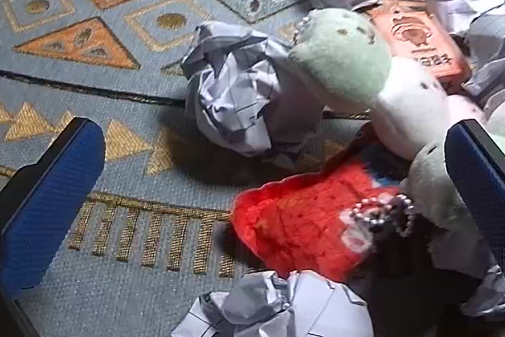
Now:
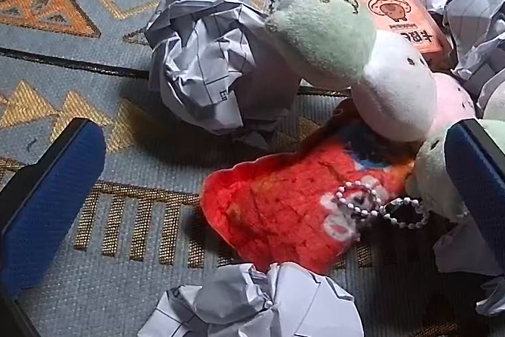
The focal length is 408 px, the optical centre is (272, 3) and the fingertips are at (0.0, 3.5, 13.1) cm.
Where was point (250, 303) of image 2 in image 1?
[270, 305]
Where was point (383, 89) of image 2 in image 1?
[397, 112]
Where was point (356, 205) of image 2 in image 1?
[373, 219]
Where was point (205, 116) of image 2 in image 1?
[237, 140]
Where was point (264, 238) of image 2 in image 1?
[288, 250]
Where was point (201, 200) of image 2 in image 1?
[232, 216]
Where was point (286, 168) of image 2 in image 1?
[310, 187]
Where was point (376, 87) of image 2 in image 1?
[391, 111]
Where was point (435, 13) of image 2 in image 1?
[456, 36]
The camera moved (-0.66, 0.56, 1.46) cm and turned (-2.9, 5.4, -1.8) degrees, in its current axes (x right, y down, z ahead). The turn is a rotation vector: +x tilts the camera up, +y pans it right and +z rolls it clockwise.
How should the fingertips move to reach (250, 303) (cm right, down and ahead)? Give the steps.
In image 1: (270, 305)
Lens distortion: too large to triangulate
Estimated depth ≈ 8.0 cm
Right of the camera ≈ -0.5 cm
Down from the camera ≈ 7.4 cm
From the fingertips = (right, down, depth) − fingertips = (-0.5, 7.4, 8.0) − (0.0, 3.5, 13.1) = (-0.5, 3.9, -5.1) cm
If I closed now, would that point be between the fingertips? no
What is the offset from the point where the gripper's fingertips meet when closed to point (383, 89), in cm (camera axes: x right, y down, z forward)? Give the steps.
In image 1: (397, 112)
Lens distortion: too large to triangulate
Estimated depth ≈ 14.0 cm
Right of the camera ≈ 4.0 cm
Down from the camera ≈ 3.1 cm
From the fingertips = (right, down, depth) − fingertips = (4.0, 3.1, 14.0) − (0.0, 3.5, 13.1) = (4.0, -0.4, 0.9) cm
If I closed now, would that point be between the fingertips? maybe
